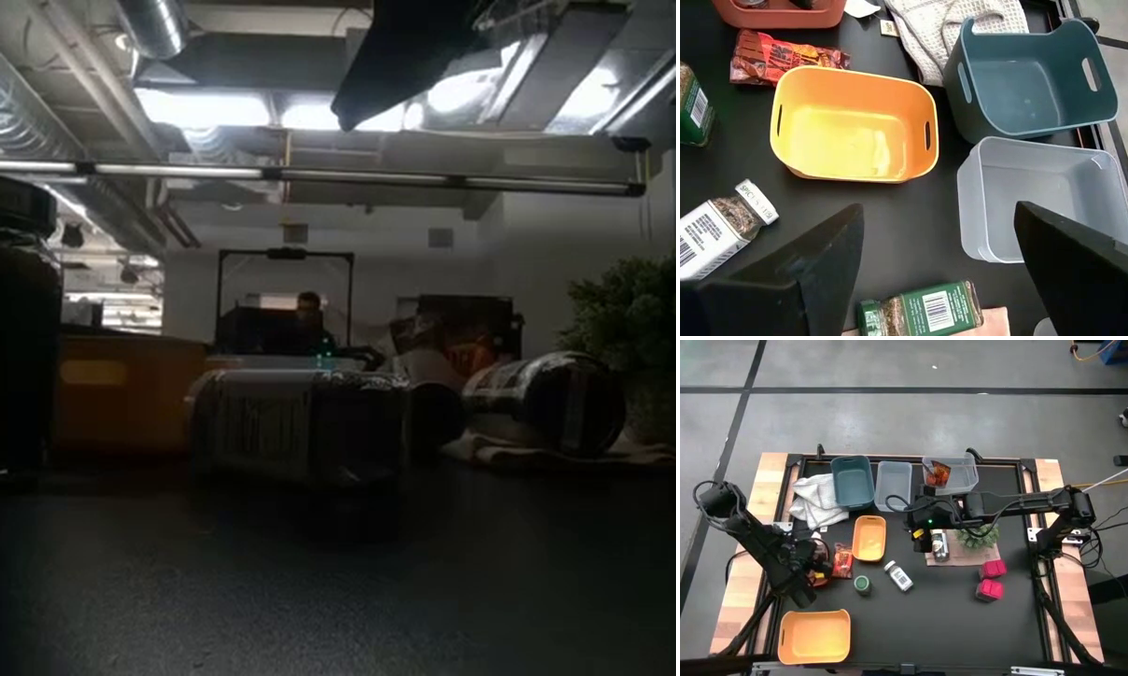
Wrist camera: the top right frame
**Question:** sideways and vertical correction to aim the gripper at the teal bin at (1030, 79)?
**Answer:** Right by 172 mm, up by 21 mm

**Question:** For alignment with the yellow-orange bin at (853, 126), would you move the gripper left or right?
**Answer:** Left

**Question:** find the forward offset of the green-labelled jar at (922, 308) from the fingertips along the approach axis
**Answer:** About 106 mm

